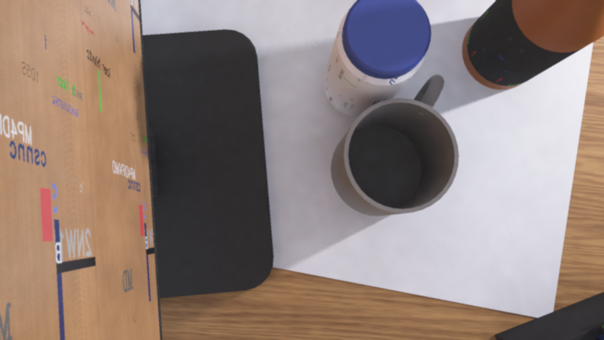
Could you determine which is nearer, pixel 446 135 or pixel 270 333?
pixel 446 135

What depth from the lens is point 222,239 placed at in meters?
0.510

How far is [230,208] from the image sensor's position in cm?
51.3

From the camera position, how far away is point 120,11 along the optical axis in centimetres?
38.3

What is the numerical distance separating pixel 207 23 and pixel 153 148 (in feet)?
0.392

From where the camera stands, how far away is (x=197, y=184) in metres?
0.514

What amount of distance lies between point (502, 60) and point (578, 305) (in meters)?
0.215

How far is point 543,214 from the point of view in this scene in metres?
0.533

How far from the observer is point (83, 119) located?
287mm

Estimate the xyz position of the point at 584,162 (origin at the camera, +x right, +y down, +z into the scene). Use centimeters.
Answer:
(24.5, -0.7, 54.0)

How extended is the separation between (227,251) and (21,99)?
1.013 ft

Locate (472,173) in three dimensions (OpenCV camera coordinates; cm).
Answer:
(14.7, 0.3, 53.4)

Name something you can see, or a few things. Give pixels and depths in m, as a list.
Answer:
- jar (375, 52): 0.391 m
- mug (397, 156): 0.529 m
- monitor (104, 170): 0.316 m

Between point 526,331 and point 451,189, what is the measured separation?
5.07 inches

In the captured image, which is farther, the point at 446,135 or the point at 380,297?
the point at 380,297

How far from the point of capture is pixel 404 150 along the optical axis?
52.9 centimetres

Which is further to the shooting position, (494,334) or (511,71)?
(494,334)

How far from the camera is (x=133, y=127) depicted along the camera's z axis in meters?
0.392
